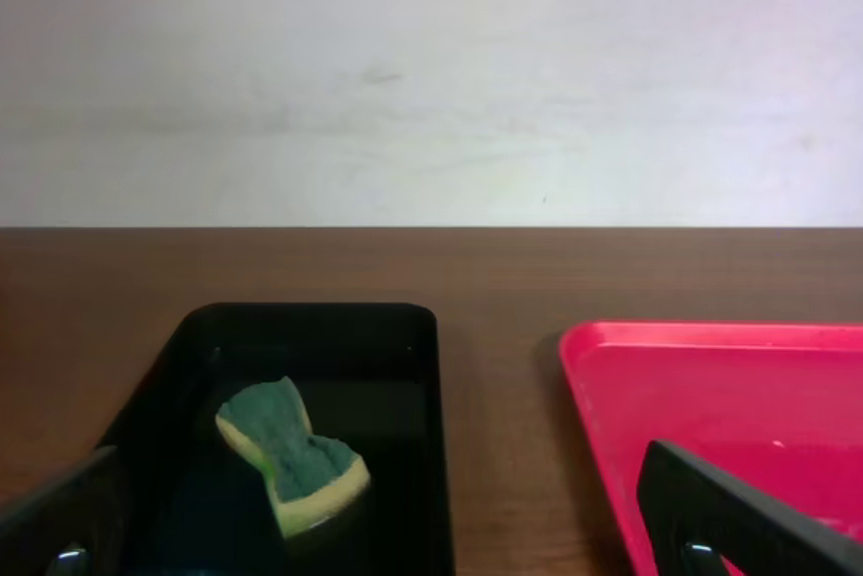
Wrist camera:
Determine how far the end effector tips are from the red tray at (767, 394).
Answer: 14.6in
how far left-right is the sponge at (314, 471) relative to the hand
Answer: Left by 1.5in
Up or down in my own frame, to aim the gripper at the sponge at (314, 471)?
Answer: Down
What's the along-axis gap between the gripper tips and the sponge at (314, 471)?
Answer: 5.2in
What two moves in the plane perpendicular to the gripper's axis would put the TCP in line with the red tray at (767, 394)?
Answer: Right by 10.4in / down by 5.9in
